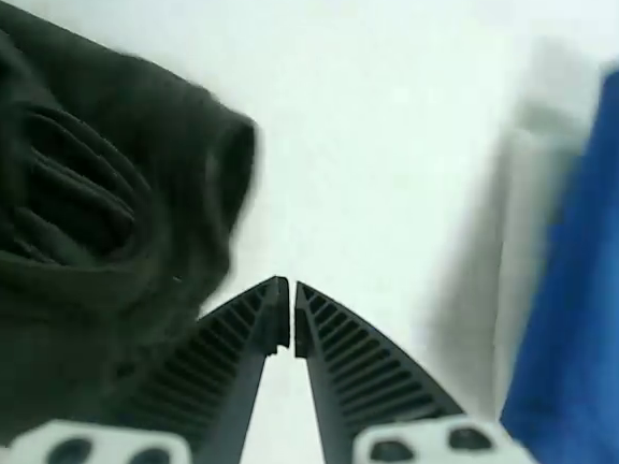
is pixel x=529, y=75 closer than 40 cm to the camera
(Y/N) Y.
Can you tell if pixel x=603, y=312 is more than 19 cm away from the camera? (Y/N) N.
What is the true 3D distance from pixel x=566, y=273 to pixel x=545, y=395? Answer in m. Approximately 0.036 m.
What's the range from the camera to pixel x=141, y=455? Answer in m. Approximately 0.071 m.
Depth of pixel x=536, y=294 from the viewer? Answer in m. Approximately 0.152 m.
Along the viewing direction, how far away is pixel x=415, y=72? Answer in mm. Approximately 173 mm.
